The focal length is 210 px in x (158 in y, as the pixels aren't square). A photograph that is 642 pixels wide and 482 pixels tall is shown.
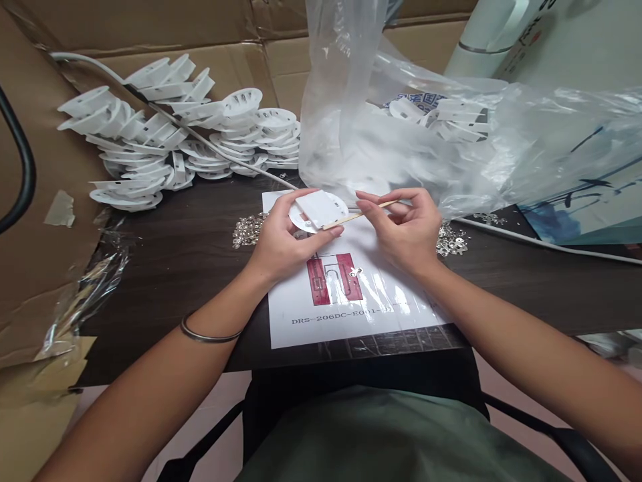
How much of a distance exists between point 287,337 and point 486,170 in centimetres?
36.5

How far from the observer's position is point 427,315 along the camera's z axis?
0.795 feet

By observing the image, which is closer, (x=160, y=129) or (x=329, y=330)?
(x=329, y=330)

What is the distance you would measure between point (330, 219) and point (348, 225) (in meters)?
0.08

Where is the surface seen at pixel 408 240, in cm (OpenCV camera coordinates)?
(8.9, -0.1, 21.2)

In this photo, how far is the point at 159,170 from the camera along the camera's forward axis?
1.075 feet

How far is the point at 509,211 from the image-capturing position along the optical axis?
0.32m

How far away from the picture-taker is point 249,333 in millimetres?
242

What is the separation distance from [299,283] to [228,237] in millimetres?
139

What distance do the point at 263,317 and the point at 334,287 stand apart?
0.10 m

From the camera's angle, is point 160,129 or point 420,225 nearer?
point 420,225

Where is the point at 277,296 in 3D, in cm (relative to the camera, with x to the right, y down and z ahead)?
(-5.3, 9.2, 26.3)

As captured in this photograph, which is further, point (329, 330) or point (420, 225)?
point (329, 330)

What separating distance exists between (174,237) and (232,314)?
0.652 ft

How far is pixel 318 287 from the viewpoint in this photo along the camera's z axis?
26.4 centimetres

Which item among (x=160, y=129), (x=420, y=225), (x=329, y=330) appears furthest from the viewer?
(x=160, y=129)

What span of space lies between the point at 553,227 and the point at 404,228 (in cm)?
23.1

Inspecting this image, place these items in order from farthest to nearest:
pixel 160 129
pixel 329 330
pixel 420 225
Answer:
1. pixel 160 129
2. pixel 329 330
3. pixel 420 225

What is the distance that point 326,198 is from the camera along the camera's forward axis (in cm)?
23.9

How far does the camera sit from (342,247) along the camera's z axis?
29.3 cm

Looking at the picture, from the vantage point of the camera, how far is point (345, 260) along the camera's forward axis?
282mm

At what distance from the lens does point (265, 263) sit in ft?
0.71

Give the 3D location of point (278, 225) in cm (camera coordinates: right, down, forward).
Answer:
(-4.4, -2.1, 21.8)
